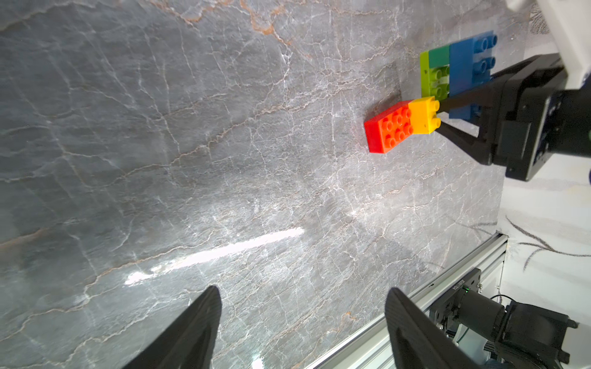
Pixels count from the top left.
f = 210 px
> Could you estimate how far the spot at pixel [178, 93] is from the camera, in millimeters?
Around 121 mm
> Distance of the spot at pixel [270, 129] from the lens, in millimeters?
Around 155 mm
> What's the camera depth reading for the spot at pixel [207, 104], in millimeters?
Around 129 mm
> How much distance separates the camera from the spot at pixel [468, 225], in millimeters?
Around 412 mm
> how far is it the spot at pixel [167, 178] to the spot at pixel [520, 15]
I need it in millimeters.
Around 652 mm
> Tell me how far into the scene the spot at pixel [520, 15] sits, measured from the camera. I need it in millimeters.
Around 400 mm
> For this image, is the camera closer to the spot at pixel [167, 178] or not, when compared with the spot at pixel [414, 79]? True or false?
True
